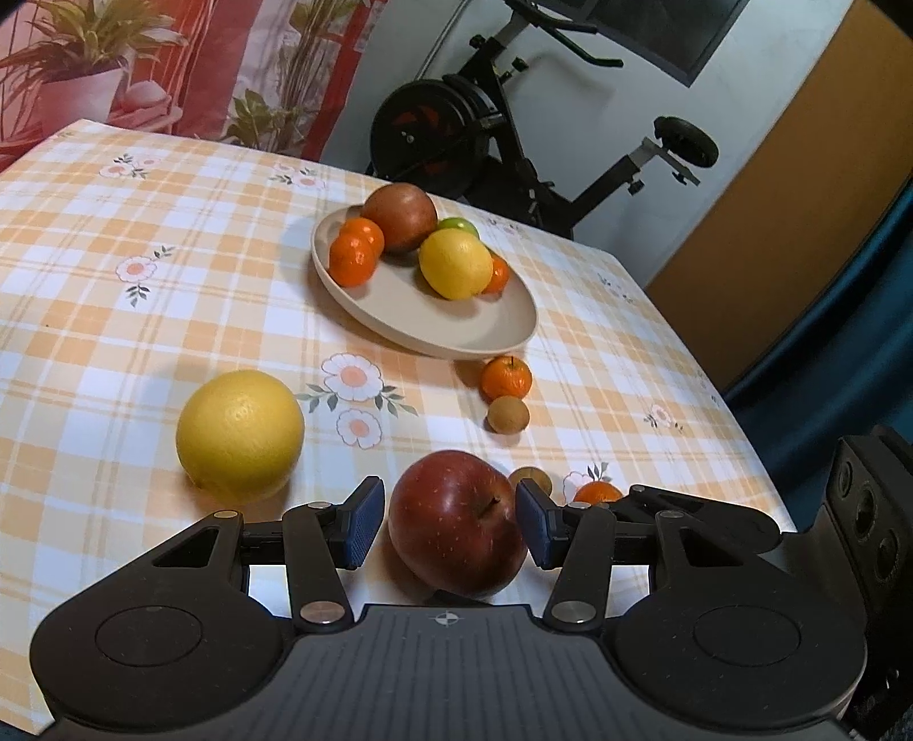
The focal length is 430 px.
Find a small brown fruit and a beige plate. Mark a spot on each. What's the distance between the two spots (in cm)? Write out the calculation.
Small brown fruit: at (508, 415), depth ≈ 26.9 cm
Beige plate: at (394, 304), depth ≈ 31.6 cm
Difference in the image plane ≈ 11.2 cm
Depth difference = 31.6 - 26.9 = 4.7 cm
Total distance = √(difference in the image plane² + depth difference²) = √(11.2² + 4.7²) = 12.1 cm
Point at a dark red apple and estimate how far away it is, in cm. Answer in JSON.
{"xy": [455, 531], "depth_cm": 14.8}
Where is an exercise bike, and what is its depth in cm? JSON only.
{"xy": [432, 132], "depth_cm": 123.8}
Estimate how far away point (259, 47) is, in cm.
53.8
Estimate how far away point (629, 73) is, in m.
1.07
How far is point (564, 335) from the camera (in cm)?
40.8
